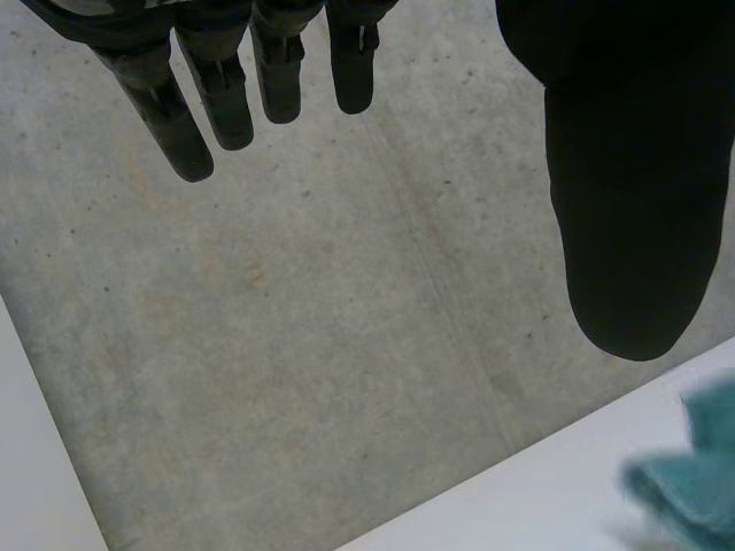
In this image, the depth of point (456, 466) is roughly 67.6 centimeters.
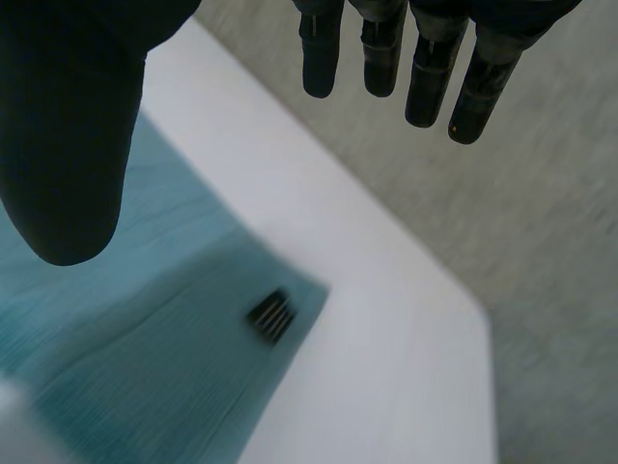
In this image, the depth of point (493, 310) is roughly 61.0 centimeters.
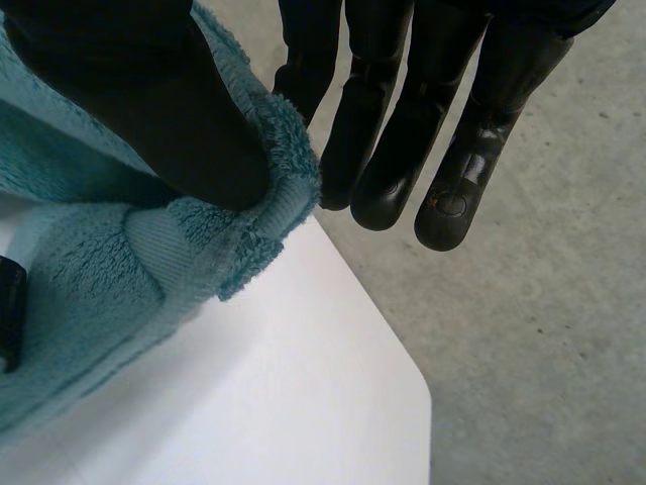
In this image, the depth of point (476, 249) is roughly 64.7 centimeters.
